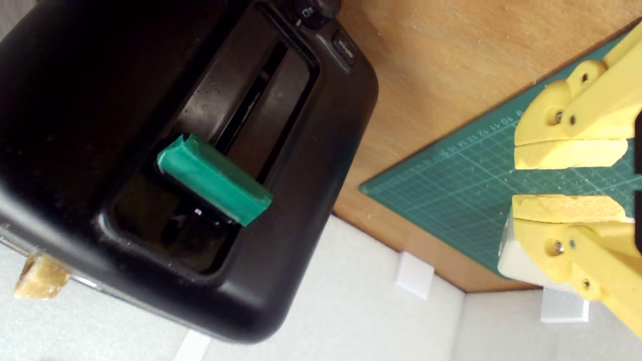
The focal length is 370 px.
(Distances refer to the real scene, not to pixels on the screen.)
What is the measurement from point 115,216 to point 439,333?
68.7 centimetres

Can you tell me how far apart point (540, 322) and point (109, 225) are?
65.2cm

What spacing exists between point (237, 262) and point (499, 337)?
603 mm

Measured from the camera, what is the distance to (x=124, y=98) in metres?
0.195

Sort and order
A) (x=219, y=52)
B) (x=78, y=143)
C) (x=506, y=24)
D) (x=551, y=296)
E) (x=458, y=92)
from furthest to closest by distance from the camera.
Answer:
(x=551, y=296) > (x=458, y=92) > (x=506, y=24) > (x=219, y=52) > (x=78, y=143)

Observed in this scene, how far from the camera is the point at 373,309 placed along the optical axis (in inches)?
26.76

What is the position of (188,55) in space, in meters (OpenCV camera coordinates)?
(-0.070, -0.076, 0.218)

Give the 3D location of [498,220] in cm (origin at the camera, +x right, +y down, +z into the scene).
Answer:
(25.3, 4.3, 51.2)

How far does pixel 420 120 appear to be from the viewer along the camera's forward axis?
41.3 cm

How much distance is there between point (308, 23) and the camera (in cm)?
27.7

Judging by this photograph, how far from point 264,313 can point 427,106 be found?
0.890ft

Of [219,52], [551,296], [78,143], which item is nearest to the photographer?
[78,143]

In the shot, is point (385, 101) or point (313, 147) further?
point (385, 101)

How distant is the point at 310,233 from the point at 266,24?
149 mm

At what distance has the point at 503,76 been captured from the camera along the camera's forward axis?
1.085 feet

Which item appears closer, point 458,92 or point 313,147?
point 313,147

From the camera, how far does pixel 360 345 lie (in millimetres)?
651

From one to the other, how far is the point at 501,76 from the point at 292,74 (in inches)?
7.45

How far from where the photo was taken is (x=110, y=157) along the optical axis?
0.187 m

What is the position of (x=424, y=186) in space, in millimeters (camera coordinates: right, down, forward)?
(154, -3, 512)

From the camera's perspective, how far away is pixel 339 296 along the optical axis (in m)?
0.663

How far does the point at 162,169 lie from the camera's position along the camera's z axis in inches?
7.44

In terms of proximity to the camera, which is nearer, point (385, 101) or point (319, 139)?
point (319, 139)
